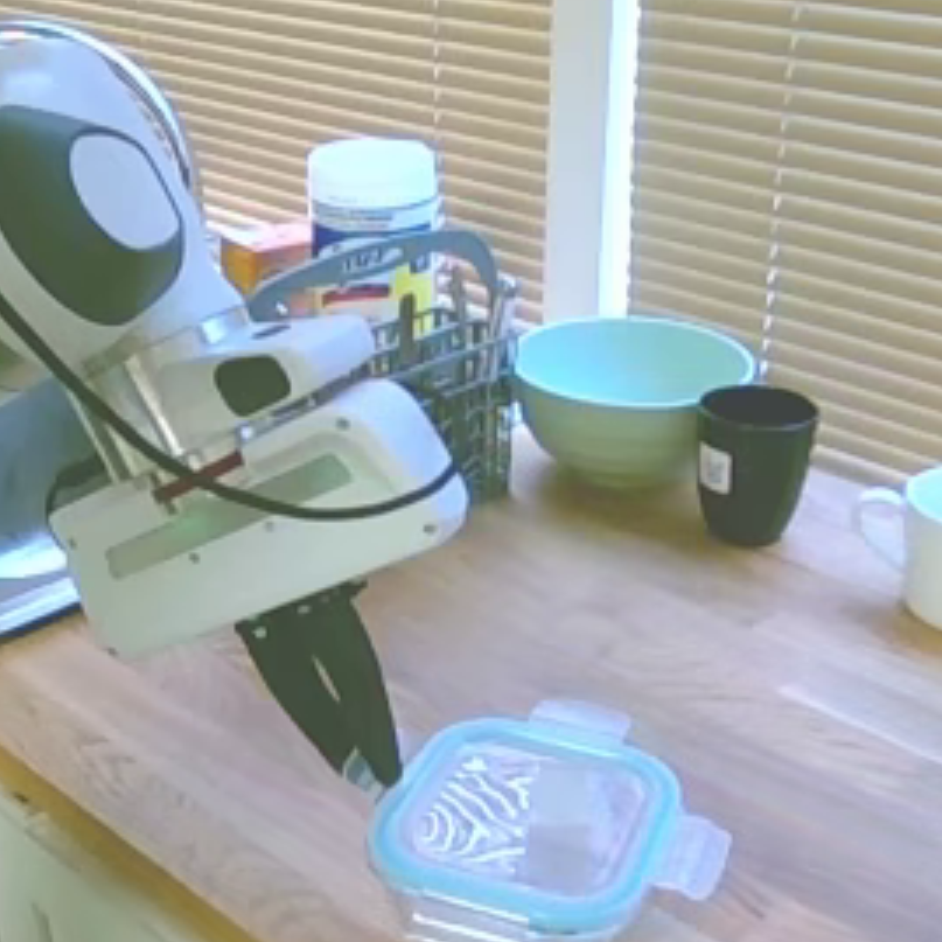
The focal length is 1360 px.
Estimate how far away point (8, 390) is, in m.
0.51
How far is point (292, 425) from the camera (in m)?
0.56
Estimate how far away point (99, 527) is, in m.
0.63
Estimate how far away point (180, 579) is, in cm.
62.4
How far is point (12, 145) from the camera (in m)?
0.46
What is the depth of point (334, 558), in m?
0.59
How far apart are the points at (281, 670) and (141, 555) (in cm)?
8.4
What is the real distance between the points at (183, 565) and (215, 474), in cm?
5.8
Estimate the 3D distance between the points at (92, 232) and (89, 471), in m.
0.18
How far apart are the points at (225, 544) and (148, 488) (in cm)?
4.3
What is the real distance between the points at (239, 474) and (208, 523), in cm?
3.3
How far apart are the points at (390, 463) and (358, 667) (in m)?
0.11
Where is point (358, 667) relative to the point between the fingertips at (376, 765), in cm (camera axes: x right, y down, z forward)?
-0.6, -4.8, -2.3
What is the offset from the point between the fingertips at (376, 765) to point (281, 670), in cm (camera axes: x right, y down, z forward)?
-4.3, -4.6, -1.6
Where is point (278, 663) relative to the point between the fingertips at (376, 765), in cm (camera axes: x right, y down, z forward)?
-4.4, -4.9, -1.7
